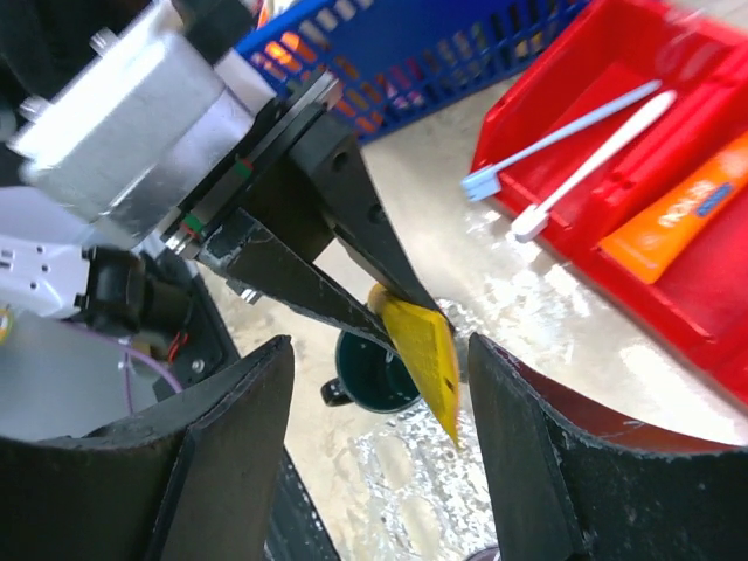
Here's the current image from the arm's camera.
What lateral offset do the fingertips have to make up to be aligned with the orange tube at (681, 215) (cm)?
right by 21.2 cm

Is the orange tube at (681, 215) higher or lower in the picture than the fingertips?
higher

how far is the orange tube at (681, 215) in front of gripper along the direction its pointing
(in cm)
around 16.4 cm

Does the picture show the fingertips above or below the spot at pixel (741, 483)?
above

